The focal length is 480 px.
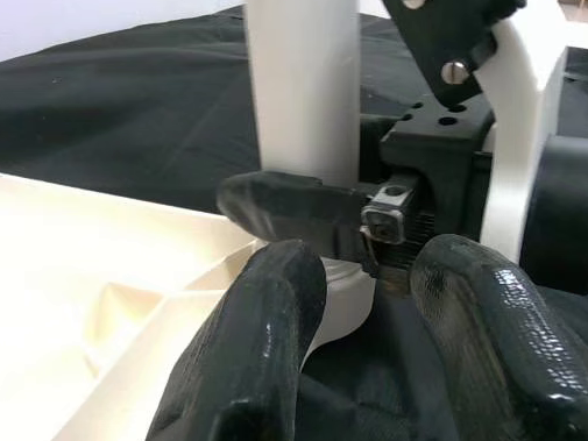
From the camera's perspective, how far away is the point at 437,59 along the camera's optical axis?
0.341 ft

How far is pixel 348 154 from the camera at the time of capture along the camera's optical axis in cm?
15.4

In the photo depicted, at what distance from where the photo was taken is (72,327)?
0.676ft

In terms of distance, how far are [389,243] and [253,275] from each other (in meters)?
0.06

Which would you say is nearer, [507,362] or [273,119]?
[507,362]

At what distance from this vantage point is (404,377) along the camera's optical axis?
0.19m

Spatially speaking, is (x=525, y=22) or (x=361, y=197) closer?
(x=525, y=22)

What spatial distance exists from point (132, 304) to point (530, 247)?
163mm

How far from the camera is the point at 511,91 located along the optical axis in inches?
3.91

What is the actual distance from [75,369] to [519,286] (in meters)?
0.18

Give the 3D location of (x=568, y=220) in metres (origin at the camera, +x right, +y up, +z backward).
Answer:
(0.069, 0.000, -0.114)

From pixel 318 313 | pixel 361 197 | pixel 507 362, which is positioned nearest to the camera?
pixel 507 362

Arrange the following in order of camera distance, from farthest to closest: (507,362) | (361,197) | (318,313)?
(361,197), (318,313), (507,362)

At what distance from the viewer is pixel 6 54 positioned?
59.7 cm

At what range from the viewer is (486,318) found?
64 mm

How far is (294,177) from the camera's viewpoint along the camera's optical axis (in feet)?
0.49

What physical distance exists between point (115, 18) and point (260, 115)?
0.68 meters

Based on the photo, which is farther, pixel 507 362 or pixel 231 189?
pixel 231 189

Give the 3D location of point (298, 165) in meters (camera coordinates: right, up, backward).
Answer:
(0.001, 0.017, -0.153)

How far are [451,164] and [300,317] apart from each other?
2.70 inches

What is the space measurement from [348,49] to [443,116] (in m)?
0.04

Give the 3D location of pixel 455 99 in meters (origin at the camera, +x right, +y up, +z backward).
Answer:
(0.040, 0.030, -0.115)

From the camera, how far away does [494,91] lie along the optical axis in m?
0.10
